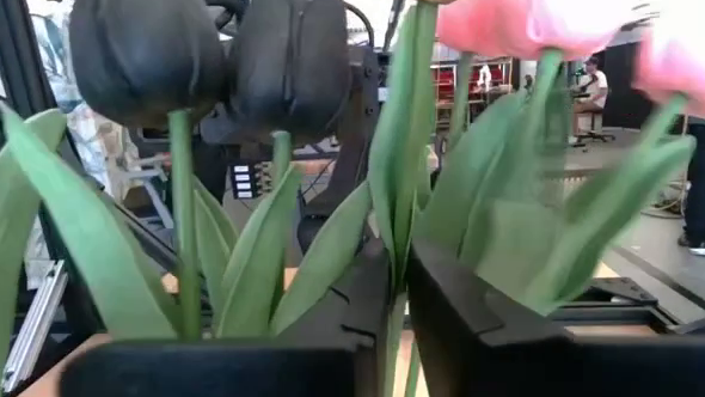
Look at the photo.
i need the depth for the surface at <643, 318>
Looks like 18.2 inches.

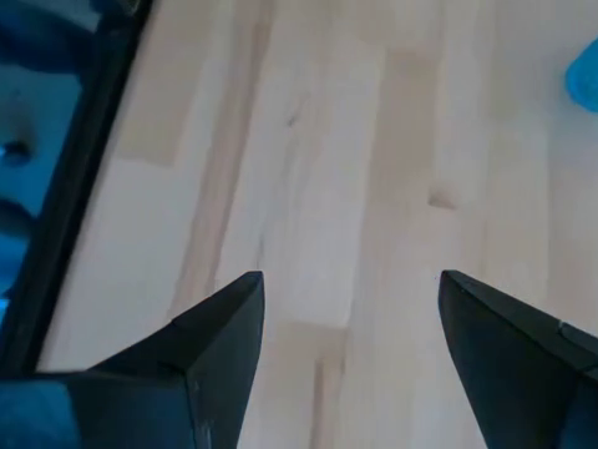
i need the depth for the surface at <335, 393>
Looks like 10.3 inches.

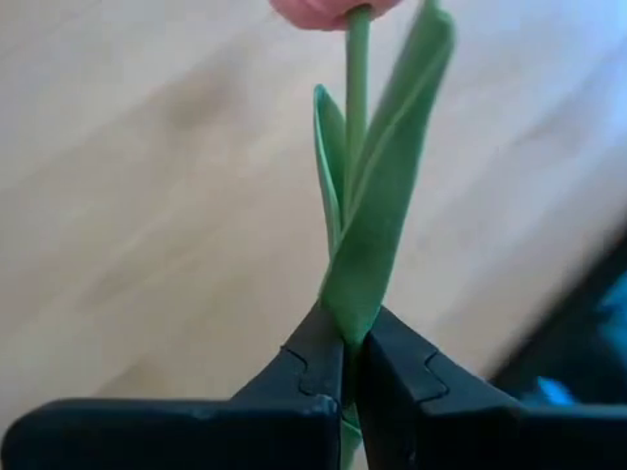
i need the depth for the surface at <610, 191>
Looks like 11.4 inches.

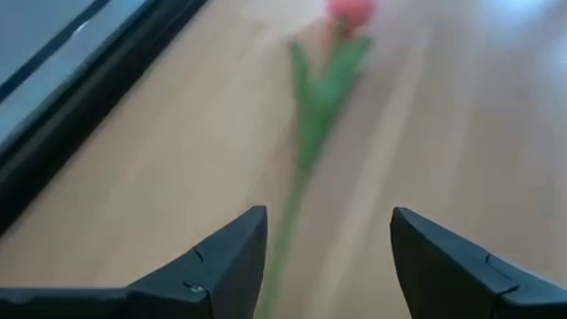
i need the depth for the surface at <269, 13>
Looks like 10.4 inches.

